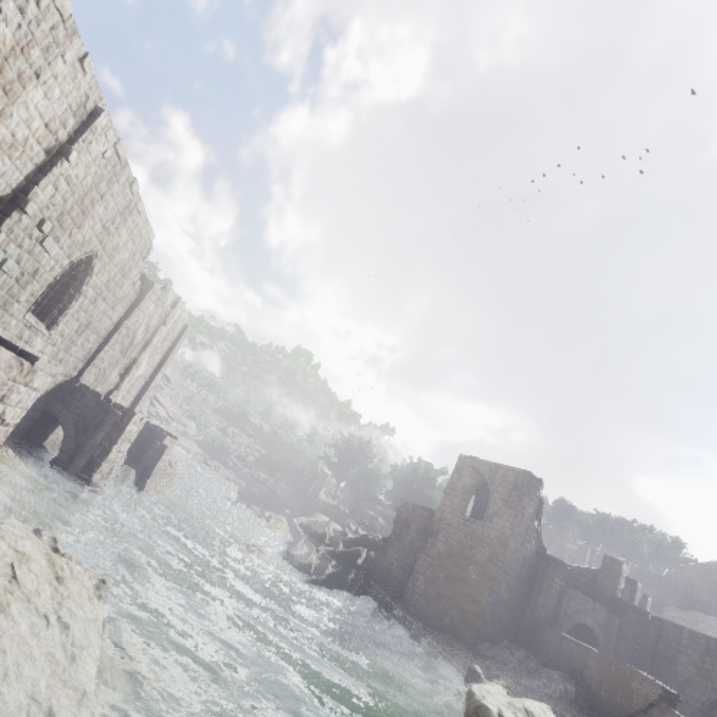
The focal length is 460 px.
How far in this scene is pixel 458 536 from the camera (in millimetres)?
33359

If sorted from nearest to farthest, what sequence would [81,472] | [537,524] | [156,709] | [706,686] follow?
[156,709] → [81,472] → [706,686] → [537,524]

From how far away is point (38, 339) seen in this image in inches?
602

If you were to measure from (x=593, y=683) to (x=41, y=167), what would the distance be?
3201 centimetres

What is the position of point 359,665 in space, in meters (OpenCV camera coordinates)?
(-0.08, 14.13, 22.34)

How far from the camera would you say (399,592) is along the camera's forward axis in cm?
3458

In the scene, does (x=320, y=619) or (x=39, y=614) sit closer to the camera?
(x=39, y=614)

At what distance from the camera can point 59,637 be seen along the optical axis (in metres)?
8.43

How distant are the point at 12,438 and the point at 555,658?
30.3 meters

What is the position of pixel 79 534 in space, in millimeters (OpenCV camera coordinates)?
(-9213, 5760, 14979)

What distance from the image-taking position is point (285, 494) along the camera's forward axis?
61491 millimetres

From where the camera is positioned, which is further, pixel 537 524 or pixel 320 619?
pixel 537 524

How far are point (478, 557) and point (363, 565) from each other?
1182cm

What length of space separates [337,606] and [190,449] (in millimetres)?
37702

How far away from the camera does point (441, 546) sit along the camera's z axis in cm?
3381

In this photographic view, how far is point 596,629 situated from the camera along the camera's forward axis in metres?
32.9

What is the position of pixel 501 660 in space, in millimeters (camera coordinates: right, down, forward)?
(7849, 16725, 27482)

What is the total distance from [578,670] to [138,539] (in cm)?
2386

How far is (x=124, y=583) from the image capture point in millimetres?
14360

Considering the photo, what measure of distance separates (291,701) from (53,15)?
1989cm

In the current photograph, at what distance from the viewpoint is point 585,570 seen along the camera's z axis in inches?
1464

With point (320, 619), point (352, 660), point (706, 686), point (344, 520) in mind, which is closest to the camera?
point (352, 660)

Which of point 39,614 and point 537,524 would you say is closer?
point 39,614
